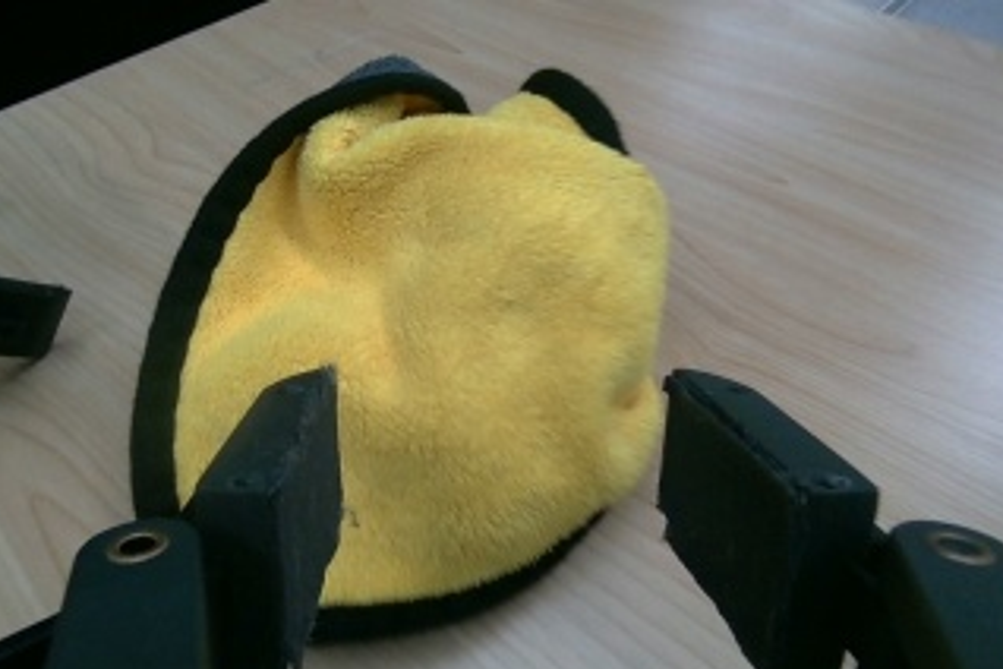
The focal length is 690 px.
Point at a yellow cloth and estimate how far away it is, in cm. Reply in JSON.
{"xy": [449, 241], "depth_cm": 17.1}
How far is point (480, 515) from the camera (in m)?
0.168
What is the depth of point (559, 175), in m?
0.169
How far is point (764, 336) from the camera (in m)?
0.232
